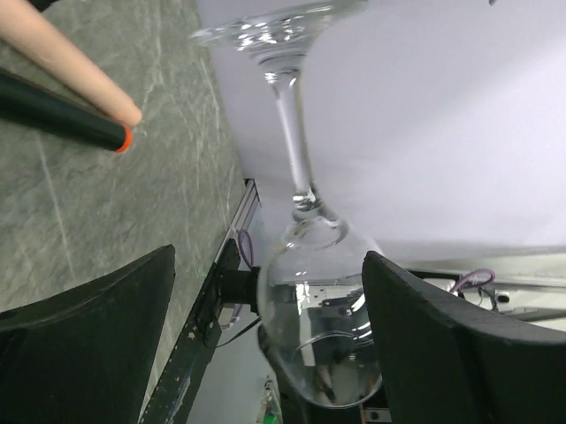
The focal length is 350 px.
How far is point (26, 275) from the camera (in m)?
0.29
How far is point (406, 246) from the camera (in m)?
0.91
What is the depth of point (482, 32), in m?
0.56
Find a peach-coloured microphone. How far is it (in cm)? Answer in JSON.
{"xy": [24, 28], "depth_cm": 25.6}
